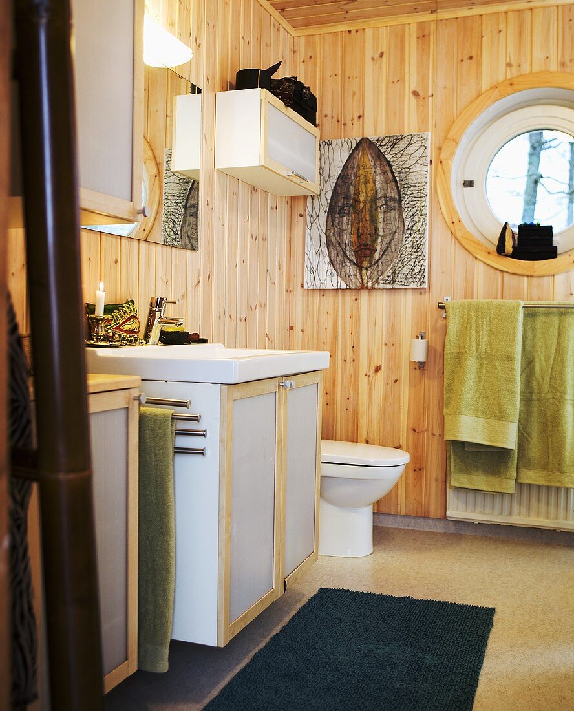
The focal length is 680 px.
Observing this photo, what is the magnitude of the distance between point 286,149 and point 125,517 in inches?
71.4

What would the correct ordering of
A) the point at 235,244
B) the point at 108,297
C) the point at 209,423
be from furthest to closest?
the point at 235,244
the point at 108,297
the point at 209,423

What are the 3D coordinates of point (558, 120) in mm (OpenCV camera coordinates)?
(1248, -1081, 3146)

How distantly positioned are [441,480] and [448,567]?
0.57 m

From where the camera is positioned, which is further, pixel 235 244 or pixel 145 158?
pixel 235 244

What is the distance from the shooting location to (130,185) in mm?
1641

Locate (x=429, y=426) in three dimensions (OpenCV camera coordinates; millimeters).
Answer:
(687, 341, 3297)

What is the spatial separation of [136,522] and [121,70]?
1058 mm

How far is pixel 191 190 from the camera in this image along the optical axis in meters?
2.51

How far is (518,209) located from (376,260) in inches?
27.6

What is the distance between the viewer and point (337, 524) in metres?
2.90

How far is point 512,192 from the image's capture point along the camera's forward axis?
10.6 ft

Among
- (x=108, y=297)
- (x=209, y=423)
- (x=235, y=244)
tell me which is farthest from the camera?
(x=235, y=244)

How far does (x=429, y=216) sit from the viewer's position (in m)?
3.27

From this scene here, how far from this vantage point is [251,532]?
74.1 inches

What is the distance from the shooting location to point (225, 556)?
5.64 feet

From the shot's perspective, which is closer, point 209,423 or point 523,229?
point 209,423

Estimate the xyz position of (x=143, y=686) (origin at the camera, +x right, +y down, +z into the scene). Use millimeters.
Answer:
(-370, 854, 1766)

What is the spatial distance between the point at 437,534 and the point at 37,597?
237 cm

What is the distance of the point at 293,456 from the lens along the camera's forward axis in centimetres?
218

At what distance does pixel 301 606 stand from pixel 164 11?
2078mm

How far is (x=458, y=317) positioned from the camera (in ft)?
10.1

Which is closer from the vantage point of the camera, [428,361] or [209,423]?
[209,423]
